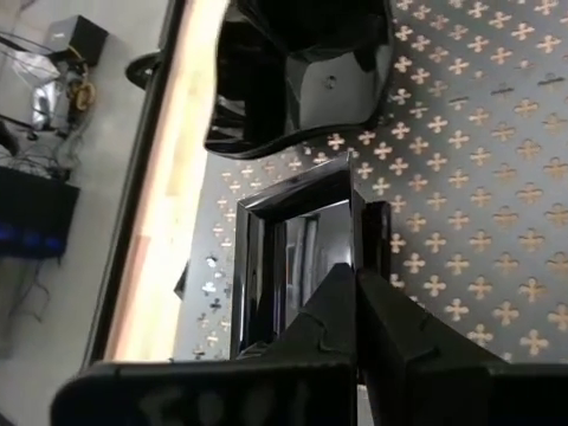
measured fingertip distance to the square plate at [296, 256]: 49 millimeters
